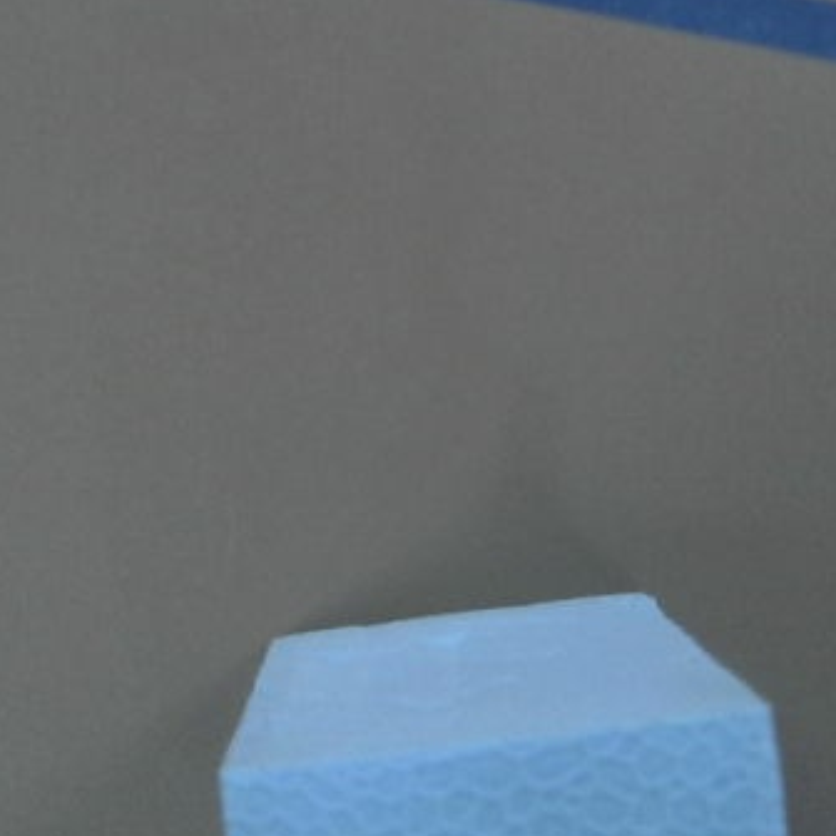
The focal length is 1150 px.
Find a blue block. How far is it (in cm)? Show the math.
Location: (546, 755)
Edge pixels: (227, 752), (775, 752)
Apparent span = 775 - 227 = 548 px
Actual span ~ 5.8 cm
Depth = focal length * actual span / apparent span = 1150 * 5.8 / 548 = 12.2 cm
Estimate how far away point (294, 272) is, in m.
0.191
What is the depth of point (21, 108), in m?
0.194
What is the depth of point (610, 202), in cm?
18.8
